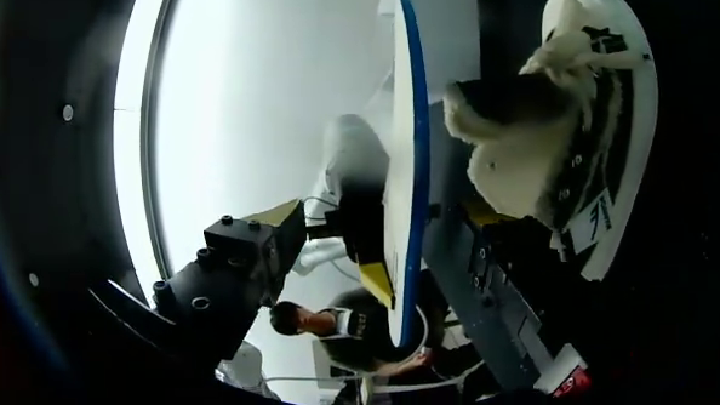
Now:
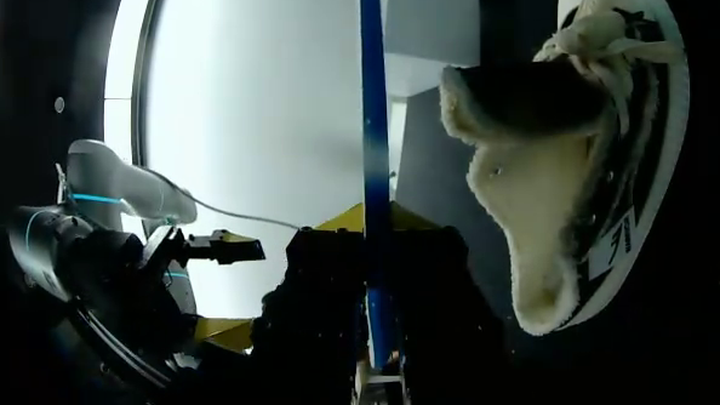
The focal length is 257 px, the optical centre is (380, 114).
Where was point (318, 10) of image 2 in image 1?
[326, 28]
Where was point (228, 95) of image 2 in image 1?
[238, 110]
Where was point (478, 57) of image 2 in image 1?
[479, 71]
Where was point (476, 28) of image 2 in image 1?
[477, 44]
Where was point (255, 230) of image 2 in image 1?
hidden
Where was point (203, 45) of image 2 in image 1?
[213, 61]
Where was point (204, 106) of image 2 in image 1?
[214, 120]
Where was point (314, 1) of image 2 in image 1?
[322, 19]
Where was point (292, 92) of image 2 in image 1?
[301, 108]
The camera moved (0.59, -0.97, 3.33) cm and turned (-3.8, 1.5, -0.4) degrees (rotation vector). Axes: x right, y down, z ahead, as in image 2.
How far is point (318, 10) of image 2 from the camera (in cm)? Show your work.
Match in image 1: (326, 28)
Lens distortion: too large to triangulate
Depth by eye: about 149.8 cm
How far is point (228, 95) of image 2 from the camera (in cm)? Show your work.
Match in image 1: (238, 110)
Lens distortion: too large to triangulate
Depth by eye: about 143.1 cm
